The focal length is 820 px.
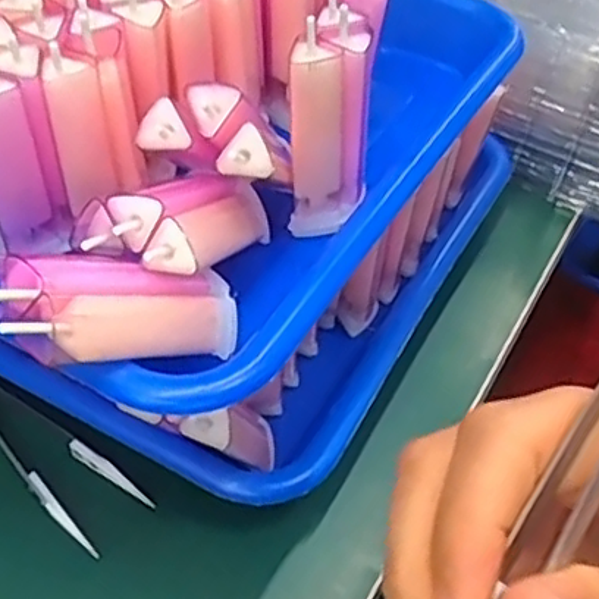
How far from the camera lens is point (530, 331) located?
0.802 metres

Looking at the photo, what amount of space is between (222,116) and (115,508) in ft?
0.481

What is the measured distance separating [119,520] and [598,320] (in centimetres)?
59.7

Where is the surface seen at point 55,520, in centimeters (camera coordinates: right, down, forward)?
(-8.7, 7.9, 29.0)

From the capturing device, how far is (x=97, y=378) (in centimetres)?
21.1

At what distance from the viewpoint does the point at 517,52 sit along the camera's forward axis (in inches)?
13.40

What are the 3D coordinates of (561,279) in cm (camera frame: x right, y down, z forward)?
(24.5, -1.8, 76.5)

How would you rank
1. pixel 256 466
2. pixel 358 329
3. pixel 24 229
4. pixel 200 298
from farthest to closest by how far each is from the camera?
pixel 358 329 > pixel 256 466 > pixel 24 229 > pixel 200 298

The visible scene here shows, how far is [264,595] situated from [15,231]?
0.149 meters

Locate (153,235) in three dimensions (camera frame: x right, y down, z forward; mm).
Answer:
(-39, -17, 221)

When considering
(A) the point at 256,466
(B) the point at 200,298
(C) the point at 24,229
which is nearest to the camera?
(B) the point at 200,298

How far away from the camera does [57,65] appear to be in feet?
0.759

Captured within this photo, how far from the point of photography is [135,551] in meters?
0.287

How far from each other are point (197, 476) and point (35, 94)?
13.4 cm

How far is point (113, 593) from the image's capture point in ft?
0.907

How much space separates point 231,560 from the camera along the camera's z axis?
0.949 ft

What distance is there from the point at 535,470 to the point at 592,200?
0.291 meters

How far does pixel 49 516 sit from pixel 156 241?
0.127 metres

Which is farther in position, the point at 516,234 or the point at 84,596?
the point at 516,234

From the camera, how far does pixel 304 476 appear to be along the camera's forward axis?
11.12 inches

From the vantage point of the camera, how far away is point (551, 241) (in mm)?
440

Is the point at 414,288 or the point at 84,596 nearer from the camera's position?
the point at 84,596

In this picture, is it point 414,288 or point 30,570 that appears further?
point 414,288
